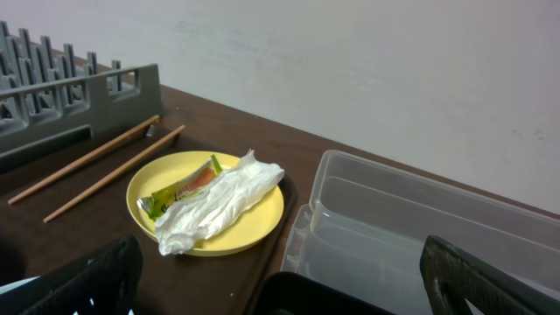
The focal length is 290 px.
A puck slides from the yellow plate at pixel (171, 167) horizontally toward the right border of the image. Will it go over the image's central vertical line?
yes
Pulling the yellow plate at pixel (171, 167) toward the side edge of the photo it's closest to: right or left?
left
